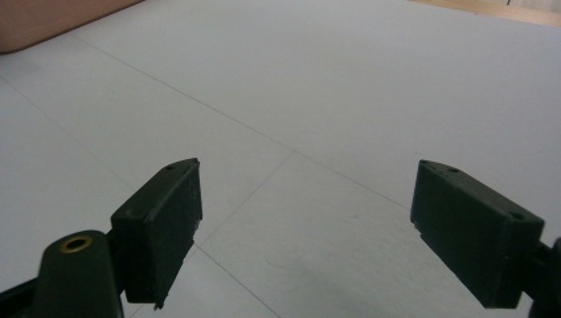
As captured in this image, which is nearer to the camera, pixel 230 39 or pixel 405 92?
pixel 405 92

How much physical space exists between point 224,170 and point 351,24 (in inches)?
9.76

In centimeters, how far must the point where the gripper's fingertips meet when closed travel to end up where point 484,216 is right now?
6.0

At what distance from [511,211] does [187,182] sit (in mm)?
84

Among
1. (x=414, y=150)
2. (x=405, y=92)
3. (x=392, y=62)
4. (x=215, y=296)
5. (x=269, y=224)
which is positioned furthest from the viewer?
(x=392, y=62)

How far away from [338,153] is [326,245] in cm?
7.1

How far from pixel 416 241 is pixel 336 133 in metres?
0.096

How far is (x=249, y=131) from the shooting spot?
228 millimetres

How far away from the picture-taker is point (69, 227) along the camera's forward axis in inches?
7.14

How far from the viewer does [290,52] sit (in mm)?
305

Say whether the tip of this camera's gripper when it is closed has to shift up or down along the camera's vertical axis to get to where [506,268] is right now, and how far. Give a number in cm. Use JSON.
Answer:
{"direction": "down", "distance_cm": 1.8}

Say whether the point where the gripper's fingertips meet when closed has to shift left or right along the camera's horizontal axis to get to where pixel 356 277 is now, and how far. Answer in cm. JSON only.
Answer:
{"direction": "right", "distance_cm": 3.1}

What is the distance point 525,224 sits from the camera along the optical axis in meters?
0.062

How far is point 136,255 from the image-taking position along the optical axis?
6.6 centimetres

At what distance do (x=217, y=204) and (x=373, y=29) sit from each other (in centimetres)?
27.1

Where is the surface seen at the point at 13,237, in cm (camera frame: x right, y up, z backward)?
(-16.6, -4.9, -17.9)

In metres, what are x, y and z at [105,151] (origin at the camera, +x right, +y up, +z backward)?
(-0.136, 0.005, -0.223)

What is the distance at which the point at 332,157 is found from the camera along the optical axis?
0.206 m

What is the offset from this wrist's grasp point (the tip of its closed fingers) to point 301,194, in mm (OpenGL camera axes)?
(5, -16, -74)

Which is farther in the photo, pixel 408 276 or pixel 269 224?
pixel 269 224

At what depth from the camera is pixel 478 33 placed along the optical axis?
1.012 ft

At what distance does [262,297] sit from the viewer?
14.7 cm

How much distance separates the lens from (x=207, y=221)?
0.178m

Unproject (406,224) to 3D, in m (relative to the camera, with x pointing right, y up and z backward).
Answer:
(0.074, -0.039, -0.168)

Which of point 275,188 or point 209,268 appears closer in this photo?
point 209,268

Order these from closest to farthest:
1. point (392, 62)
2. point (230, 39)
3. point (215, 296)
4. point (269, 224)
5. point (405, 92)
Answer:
point (215, 296)
point (269, 224)
point (405, 92)
point (392, 62)
point (230, 39)

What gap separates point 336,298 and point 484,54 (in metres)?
0.280
